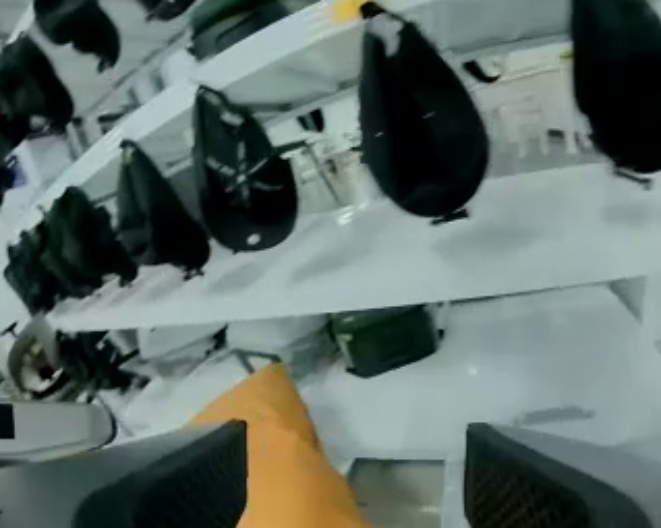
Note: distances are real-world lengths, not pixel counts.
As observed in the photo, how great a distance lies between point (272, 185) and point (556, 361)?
2.645ft

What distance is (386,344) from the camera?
86.2cm

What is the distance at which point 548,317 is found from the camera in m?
0.825

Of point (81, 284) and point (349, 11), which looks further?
point (81, 284)

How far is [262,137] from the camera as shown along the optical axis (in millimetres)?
407

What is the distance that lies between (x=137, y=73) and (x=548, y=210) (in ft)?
4.894

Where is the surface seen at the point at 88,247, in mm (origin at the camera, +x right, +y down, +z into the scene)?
(-513, -37, 577)

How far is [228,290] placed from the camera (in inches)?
25.37

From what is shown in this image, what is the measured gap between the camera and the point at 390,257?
1.786 feet

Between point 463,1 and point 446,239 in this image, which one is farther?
point 446,239

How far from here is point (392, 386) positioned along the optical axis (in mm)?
839

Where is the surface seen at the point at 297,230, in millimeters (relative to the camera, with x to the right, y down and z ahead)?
(-97, -96, 901)

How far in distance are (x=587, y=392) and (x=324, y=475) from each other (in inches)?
24.64

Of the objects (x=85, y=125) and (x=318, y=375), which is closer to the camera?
(x=318, y=375)

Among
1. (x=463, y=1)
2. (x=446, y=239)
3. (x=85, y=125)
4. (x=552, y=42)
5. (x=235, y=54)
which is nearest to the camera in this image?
(x=463, y=1)

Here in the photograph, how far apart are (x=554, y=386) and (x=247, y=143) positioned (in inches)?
32.61

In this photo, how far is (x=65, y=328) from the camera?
0.955 metres

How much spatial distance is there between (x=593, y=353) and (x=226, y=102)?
0.988 m

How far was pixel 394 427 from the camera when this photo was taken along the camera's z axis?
71.3 cm

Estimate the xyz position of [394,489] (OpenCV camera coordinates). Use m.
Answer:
(0.153, 0.565, 0.666)

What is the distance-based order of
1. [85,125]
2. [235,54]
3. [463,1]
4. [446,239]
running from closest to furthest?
[463,1] < [235,54] < [446,239] < [85,125]

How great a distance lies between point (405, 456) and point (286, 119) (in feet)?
3.378

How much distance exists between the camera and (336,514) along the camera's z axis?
0.367 meters
